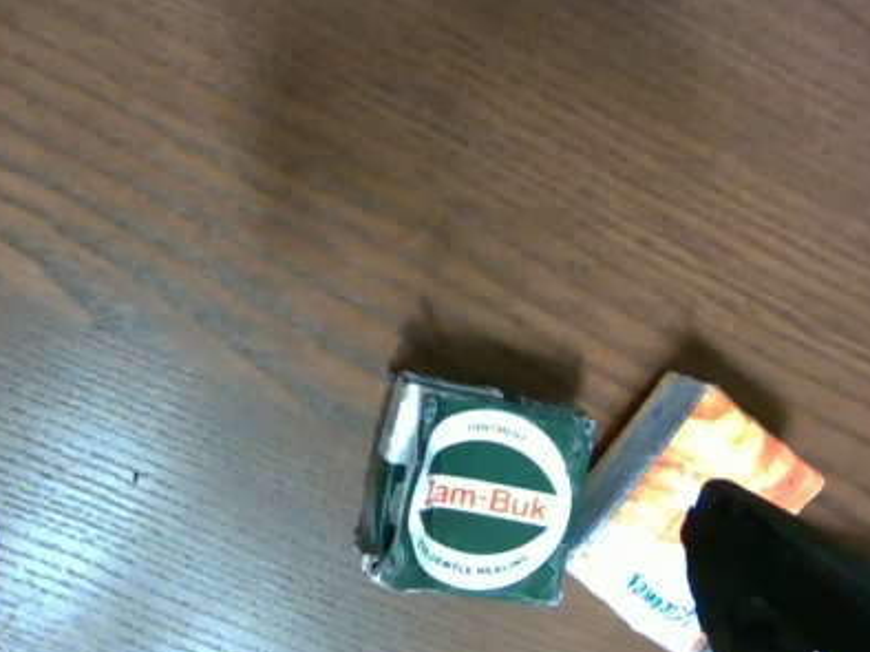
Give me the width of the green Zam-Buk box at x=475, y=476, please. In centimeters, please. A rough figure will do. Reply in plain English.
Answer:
Looks like 6 cm.
